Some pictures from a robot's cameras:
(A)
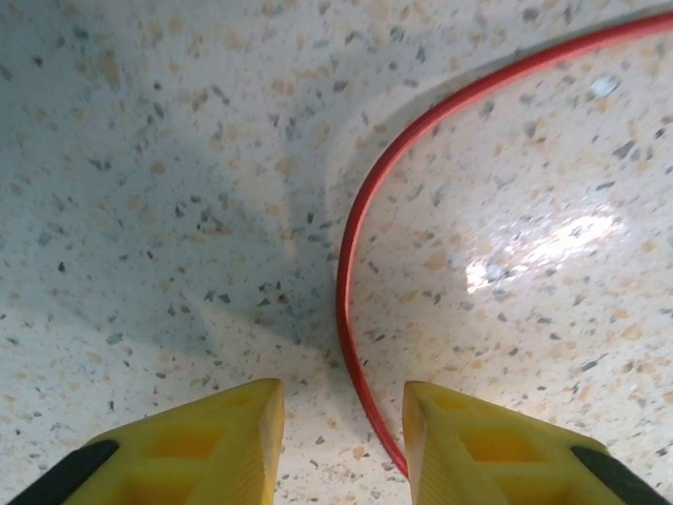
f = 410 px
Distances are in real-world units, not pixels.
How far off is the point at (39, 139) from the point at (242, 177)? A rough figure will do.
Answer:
Roughly 0.04 m
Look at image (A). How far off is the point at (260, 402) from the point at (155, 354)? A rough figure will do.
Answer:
Roughly 0.04 m
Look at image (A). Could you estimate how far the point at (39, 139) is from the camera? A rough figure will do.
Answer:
Roughly 0.08 m
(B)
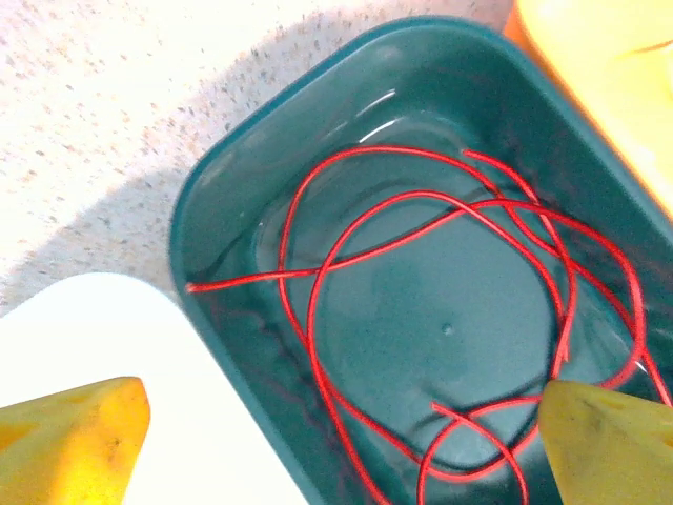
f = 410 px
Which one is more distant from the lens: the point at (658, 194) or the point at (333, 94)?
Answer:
The point at (333, 94)
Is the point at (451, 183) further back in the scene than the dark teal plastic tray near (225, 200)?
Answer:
Yes
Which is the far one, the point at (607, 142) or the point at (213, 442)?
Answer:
The point at (213, 442)
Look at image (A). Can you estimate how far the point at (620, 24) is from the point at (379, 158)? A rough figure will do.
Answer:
Roughly 0.05 m
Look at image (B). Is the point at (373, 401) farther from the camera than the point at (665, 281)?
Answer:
Yes
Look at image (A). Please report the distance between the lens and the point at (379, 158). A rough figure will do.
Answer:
Roughly 0.08 m
